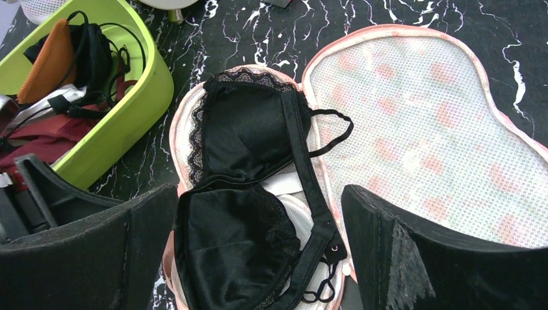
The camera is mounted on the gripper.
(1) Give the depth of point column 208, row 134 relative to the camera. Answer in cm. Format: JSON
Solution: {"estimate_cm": 32.6}
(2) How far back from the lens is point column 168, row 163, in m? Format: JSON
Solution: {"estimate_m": 0.379}
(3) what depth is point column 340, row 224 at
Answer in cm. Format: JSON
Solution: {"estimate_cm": 26.3}
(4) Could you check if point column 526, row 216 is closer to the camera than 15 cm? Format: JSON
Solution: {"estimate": false}
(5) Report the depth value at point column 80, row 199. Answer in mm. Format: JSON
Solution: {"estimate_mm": 204}
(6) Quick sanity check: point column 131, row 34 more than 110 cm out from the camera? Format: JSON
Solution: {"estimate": false}
